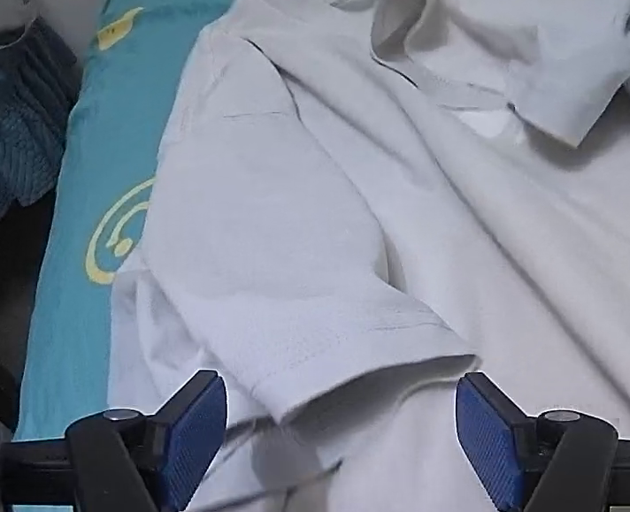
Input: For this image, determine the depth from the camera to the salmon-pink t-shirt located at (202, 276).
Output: I can't answer that: there isn't a salmon-pink t-shirt in the photo.
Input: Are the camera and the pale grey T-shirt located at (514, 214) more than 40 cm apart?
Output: No.
